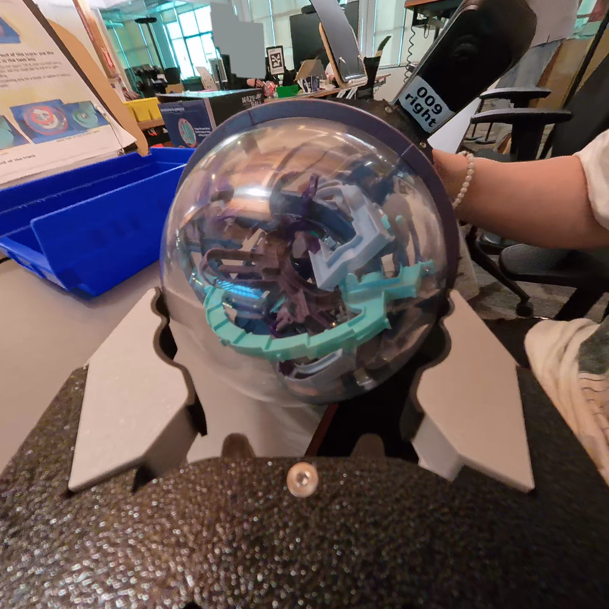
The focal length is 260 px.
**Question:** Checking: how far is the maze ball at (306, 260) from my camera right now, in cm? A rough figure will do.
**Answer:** 10

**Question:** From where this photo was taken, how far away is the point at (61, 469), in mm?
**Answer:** 55

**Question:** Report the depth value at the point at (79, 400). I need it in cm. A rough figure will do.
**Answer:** 7

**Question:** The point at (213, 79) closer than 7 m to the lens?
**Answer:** Yes.

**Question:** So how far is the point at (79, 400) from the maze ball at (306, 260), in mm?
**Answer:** 84

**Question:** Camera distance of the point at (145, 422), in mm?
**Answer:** 64

